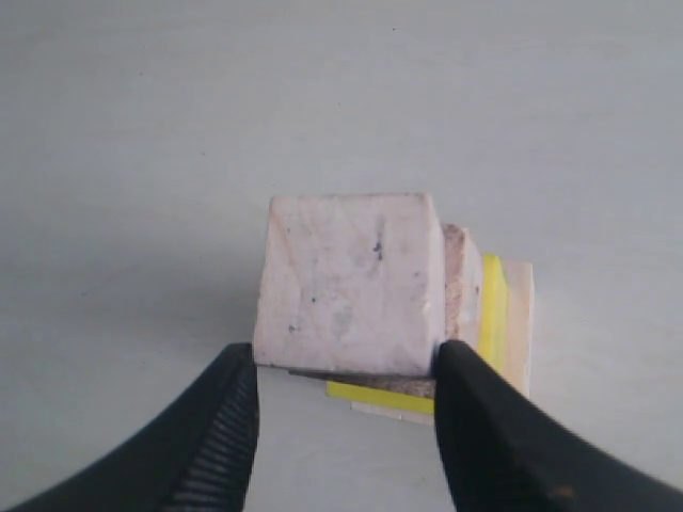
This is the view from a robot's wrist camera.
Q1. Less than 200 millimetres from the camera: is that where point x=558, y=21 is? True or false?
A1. False.

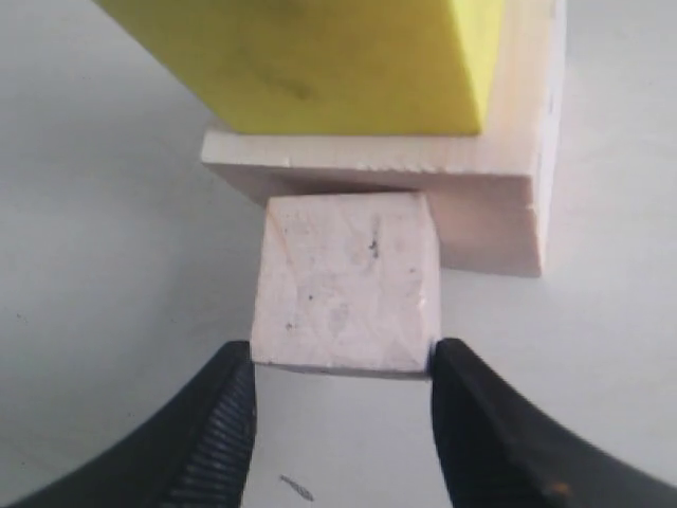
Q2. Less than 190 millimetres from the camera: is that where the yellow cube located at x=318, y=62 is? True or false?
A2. True.

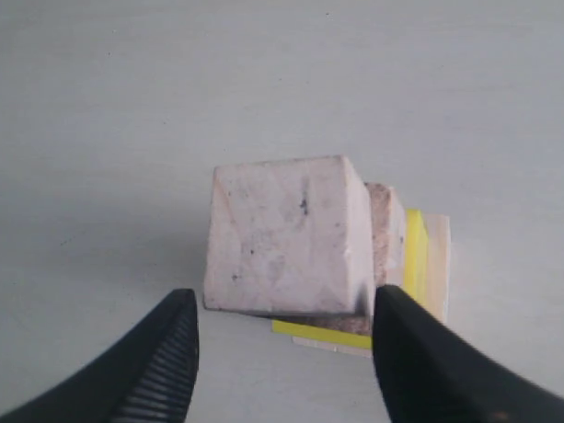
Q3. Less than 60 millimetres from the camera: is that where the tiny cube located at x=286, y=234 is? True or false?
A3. False.

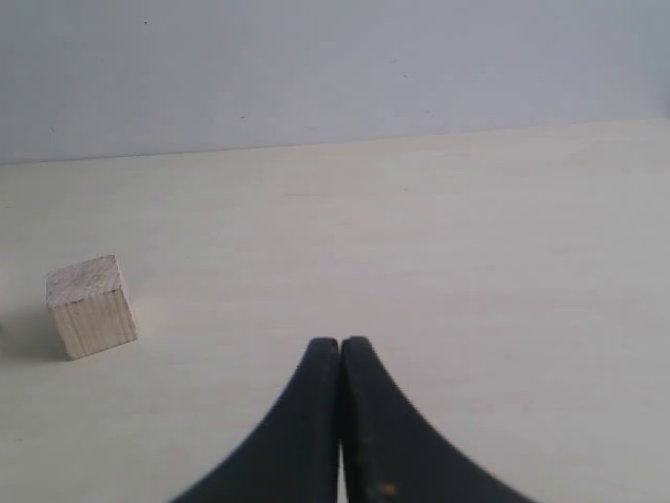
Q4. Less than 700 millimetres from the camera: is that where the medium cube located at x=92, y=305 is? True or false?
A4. True.

